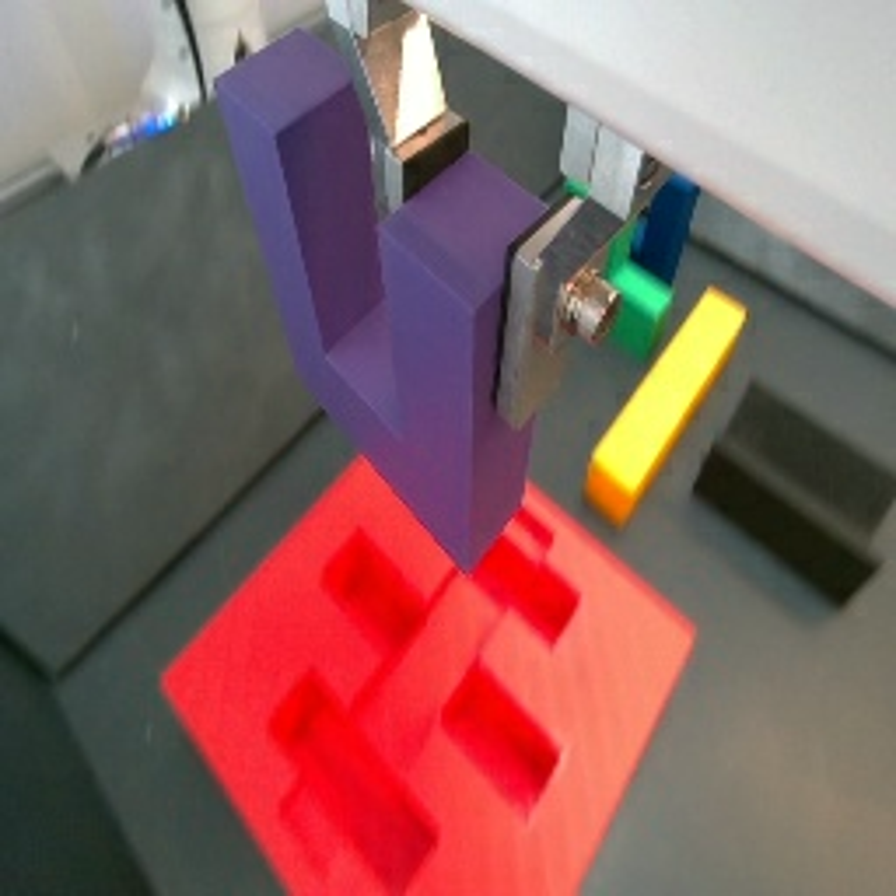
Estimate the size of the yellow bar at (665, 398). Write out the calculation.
Real span ≈ 20.3 cm
Endpoints: (596, 506), (728, 300)
Span in pixels = √((728 − 596)² + (506 − 300)²) = 245 px
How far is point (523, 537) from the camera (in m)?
0.38
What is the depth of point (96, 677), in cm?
37.9
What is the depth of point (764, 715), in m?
0.36
